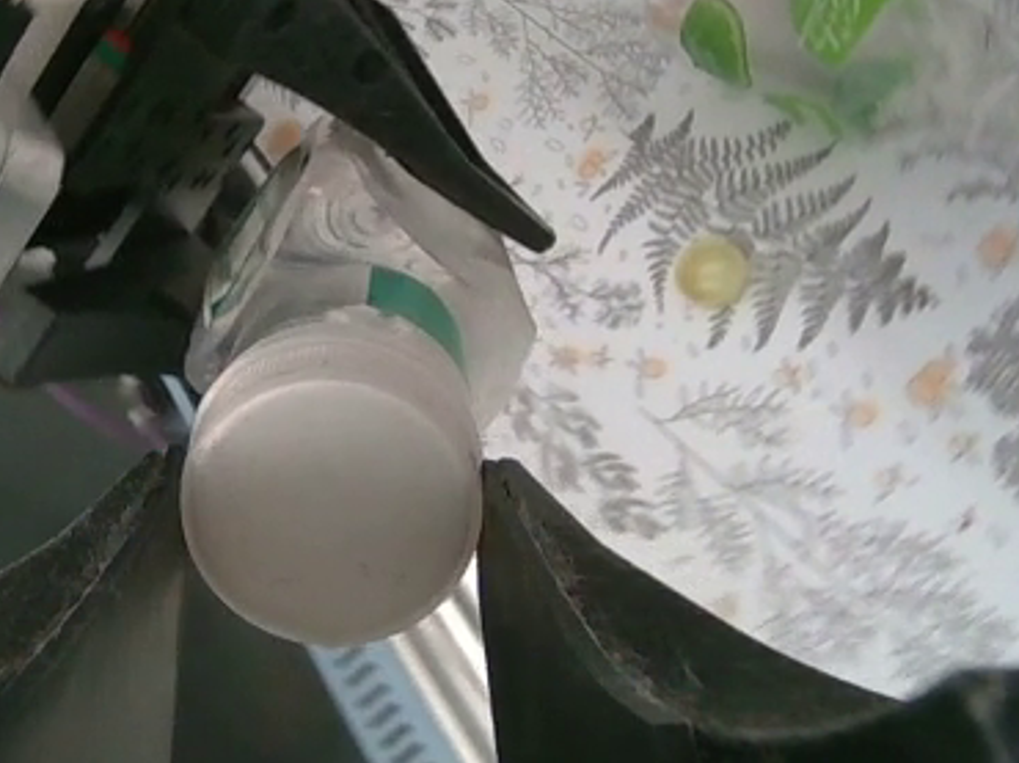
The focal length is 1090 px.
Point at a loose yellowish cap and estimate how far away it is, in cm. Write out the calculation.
Position in the image: (714, 265)
Endpoints: (682, 257), (746, 289)
Apparent size = √((746 − 682)² + (289 − 257)²) = 72 px
Real size ≈ 3.1 cm
Depth = focal length × real size / apparent size = 1090 × 3.1 / 72 = 46.9 cm
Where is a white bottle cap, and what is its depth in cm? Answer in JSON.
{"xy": [329, 480], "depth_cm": 13.5}
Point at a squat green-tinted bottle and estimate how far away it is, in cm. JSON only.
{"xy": [813, 23], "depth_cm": 41.9}
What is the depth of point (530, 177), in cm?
54.6
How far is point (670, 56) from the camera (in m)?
0.52
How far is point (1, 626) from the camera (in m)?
0.09
